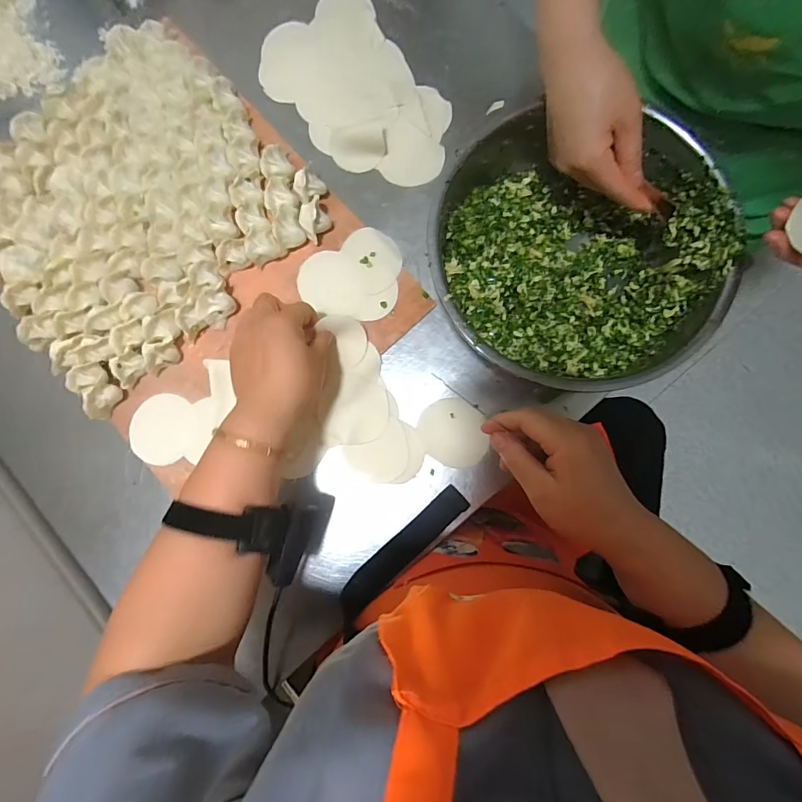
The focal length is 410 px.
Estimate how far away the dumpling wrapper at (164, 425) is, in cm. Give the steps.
Edges: (161, 393), (160, 466)
Physical span ≈ 8.1 cm
Apparent span = √((161 − 160)² + (466 − 393)²) = 73 px
Depth = focal length × physical span ÷ apparent span = 410 × 8.1 ÷ 73 = 45.5 cm
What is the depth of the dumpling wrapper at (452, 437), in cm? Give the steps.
Edges: (418, 435), (487, 435)
Physical span ≈ 7.7 cm
Apparent span = 487 − 418 = 69 px
Depth = focal length × physical span ÷ apparent span = 410 × 7.7 ÷ 69 = 45.8 cm
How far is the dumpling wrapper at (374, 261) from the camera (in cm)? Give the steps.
Edges: (356, 230), (389, 287)
Physical span ≈ 7.6 cm
Apparent span = √((389 − 356)² + (287 − 230)²) = 66 px
Depth = focal length × physical span ÷ apparent span = 410 × 7.6 ÷ 66 = 47.2 cm
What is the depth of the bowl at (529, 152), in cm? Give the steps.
Edges: (429, 267), (739, 269)
Physical span ≈ 31.5 cm
Apparent span = √((739 − 429)² + (269 − 267)²) = 310 px
Depth = focal length × physical span ÷ apparent span = 410 × 31.5 ÷ 310 = 41.7 cm
